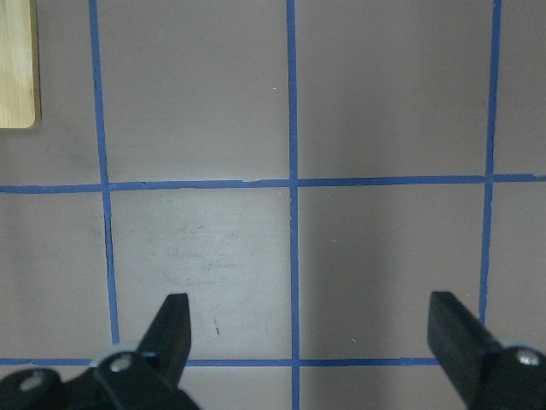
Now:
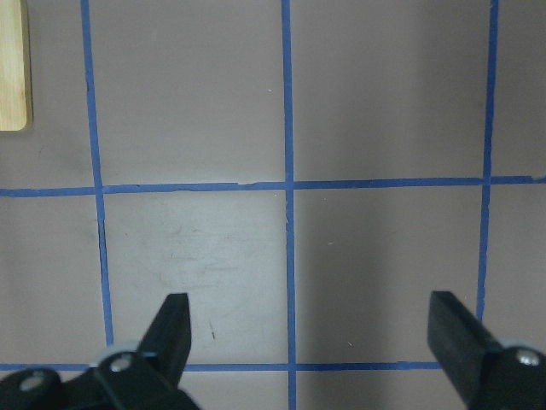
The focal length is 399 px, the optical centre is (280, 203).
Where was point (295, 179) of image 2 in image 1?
[299, 177]
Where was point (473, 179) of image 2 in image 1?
[475, 177]
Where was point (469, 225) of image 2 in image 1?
[471, 222]
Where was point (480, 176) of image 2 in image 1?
[483, 174]
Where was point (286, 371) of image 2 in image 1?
[289, 367]
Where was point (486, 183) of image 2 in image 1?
[489, 181]
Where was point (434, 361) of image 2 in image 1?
[435, 359]
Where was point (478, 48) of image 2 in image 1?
[480, 47]
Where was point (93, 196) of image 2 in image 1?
[99, 193]
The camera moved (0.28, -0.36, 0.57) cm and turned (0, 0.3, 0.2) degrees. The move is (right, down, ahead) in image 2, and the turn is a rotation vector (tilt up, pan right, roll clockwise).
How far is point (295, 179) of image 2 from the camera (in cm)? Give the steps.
In image 1: (299, 177)
Lens distortion: small
With the camera's turn undone = (299, 177) rotated by (0, -0.3, -0.2) degrees = (297, 177)
Disparity in x = 297 - 295 = 2 px, too small to triangulate
Depth ≈ 49.8 cm
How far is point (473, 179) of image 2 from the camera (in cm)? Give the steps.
In image 1: (475, 177)
Lens distortion: small
With the camera's turn undone = (475, 177) rotated by (0, -0.3, -0.2) degrees = (472, 176)
Disparity in y = 176 - 179 = -3 px, too small to triangulate
Depth ≈ 49.1 cm
